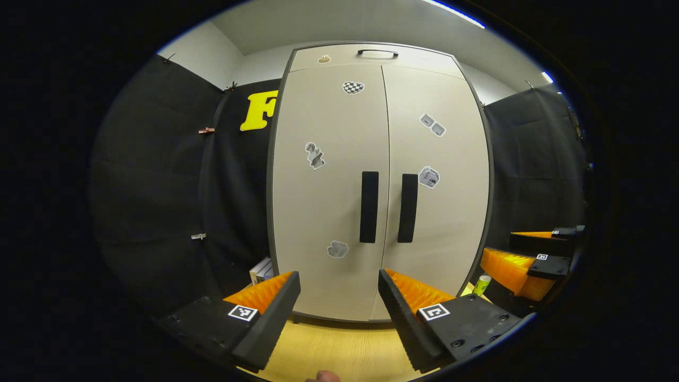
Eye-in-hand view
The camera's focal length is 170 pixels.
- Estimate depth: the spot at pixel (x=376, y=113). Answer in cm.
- 32 cm
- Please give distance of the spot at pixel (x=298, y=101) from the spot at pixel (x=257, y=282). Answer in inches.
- 26 in
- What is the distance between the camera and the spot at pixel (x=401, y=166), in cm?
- 32 cm
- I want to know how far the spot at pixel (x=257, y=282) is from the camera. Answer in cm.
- 49 cm
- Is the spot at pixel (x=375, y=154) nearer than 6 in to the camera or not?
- No
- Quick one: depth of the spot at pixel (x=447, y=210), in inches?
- 12 in
